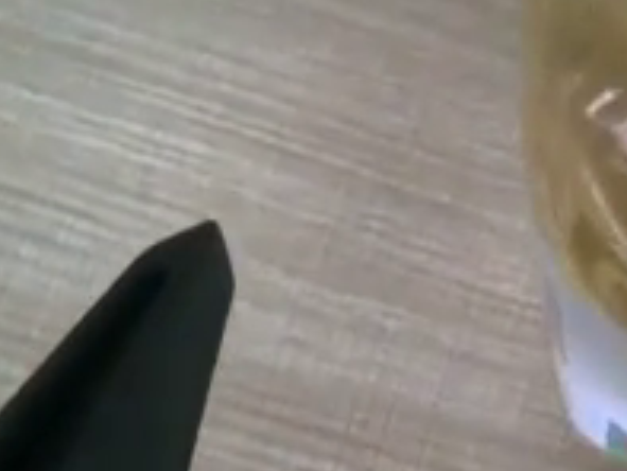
I want to know how far pixel column 491, row 300 is from the camera. About 211 mm
Please determine whether pixel column 440, row 97 is closer to the camera than pixel column 125, row 408. No
Can you see whether pixel column 237, row 20 or pixel column 517, row 405 is farther from the camera? Pixel column 237, row 20
Find the distance between pixel column 253, row 307 and the camera. About 220 mm
What is the depth value of pixel column 14, row 167? About 241 mm
